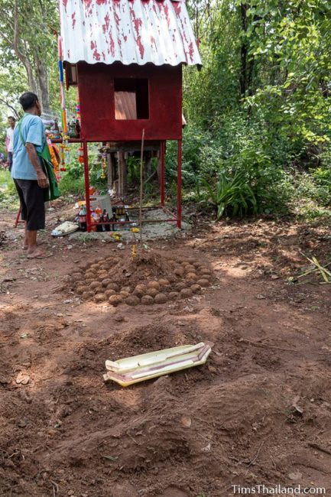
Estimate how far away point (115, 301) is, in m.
3.717
